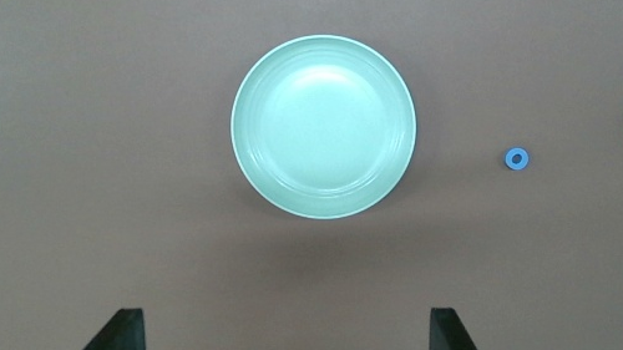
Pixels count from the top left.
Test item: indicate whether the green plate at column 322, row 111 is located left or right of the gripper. Right.
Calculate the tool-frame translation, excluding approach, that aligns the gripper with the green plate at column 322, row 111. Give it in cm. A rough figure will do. Right 1 centimeter; up 6 centimeters.
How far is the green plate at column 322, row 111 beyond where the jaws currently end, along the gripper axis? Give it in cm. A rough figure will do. About 37 centimeters.
